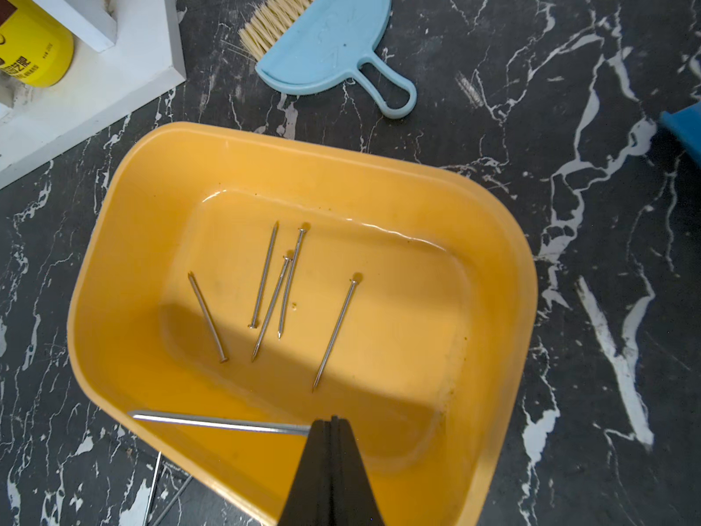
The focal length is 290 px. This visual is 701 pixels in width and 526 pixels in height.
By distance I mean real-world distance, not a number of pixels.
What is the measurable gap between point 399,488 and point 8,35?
0.46 m

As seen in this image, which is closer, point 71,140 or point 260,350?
point 260,350

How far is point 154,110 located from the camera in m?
0.28

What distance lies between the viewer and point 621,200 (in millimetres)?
175

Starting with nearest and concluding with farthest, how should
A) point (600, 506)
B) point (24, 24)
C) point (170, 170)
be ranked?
point (600, 506) < point (170, 170) < point (24, 24)

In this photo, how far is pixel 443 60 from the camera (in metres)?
0.21

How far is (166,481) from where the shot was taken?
21.7 centimetres

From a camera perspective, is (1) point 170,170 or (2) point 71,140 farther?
(2) point 71,140

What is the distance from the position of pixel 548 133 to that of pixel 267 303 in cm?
20.9

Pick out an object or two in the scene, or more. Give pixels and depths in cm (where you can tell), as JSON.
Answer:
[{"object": "sixth nail", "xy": [219, 423]}, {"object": "shallow round-cornered storage box", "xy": [497, 291], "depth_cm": 14.7}]

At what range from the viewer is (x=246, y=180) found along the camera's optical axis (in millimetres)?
219

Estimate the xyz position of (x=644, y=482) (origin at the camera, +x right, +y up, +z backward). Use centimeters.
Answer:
(14.4, -10.1, -15.5)

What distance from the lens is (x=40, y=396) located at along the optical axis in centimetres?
26.1

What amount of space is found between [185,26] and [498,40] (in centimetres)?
28.3

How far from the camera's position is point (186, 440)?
152mm

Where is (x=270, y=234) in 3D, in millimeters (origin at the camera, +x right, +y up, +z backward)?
(-62, 20, -220)

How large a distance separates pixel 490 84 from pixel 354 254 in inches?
5.42

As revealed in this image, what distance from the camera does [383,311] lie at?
193 millimetres
